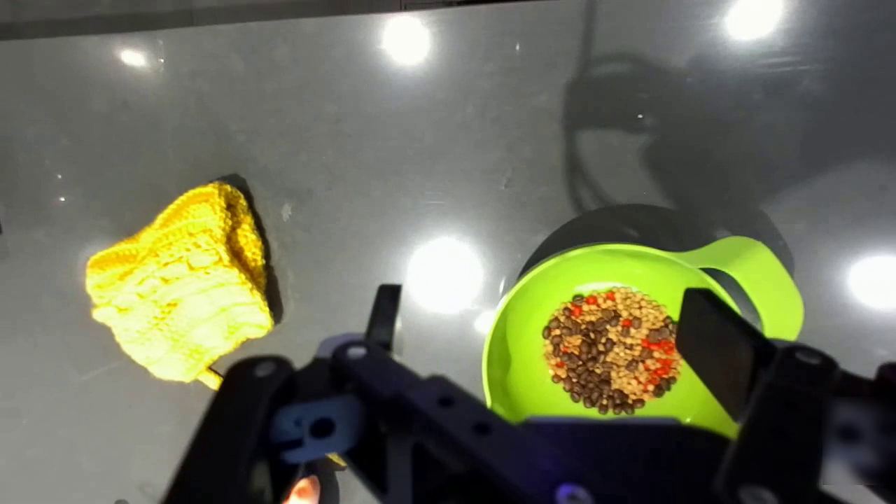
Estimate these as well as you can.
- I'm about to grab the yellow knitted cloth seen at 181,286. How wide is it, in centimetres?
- roughly 16.7 cm
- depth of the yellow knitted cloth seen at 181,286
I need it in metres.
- roughly 0.464 m
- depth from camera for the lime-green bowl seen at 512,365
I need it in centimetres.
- roughly 42.9 cm
